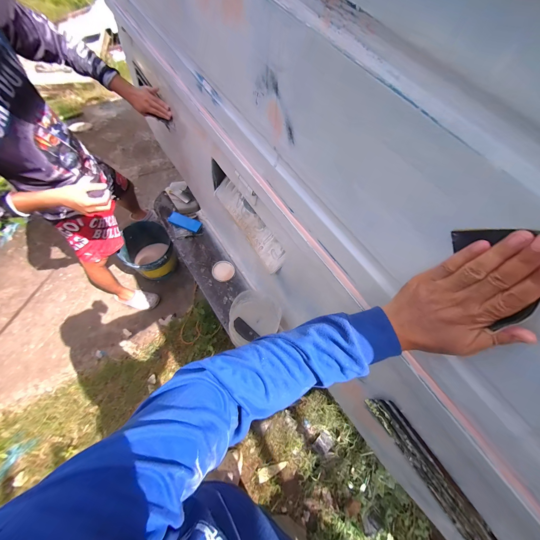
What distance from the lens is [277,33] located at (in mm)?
322

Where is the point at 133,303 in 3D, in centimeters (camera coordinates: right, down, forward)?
(-88.6, 22.1, 153.3)

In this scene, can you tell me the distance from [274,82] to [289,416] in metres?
1.458

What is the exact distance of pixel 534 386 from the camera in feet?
0.834

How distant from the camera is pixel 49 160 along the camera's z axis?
0.812 meters

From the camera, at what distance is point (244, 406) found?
11.99 inches

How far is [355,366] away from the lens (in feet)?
0.981

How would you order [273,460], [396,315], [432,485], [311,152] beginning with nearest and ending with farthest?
[396,315] → [311,152] → [432,485] → [273,460]

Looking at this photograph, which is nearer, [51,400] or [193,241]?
[193,241]

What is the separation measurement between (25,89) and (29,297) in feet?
4.603

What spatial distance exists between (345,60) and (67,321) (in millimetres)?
1937

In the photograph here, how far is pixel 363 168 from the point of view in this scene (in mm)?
308

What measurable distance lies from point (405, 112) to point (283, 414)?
1.456 metres

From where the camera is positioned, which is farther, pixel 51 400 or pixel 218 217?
pixel 51 400

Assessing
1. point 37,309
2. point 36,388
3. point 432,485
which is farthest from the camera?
point 37,309

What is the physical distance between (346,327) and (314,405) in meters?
1.263

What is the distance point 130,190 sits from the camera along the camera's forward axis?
53.35 inches

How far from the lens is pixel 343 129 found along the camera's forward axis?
12.12 inches

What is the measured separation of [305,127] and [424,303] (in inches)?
11.73

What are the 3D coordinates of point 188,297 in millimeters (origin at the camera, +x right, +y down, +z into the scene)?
(-587, 196, 1704)

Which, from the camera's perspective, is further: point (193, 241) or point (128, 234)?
point (128, 234)

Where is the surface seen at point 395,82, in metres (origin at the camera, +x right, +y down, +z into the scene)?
(0.126, -0.189, 0.238)

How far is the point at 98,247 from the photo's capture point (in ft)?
3.633
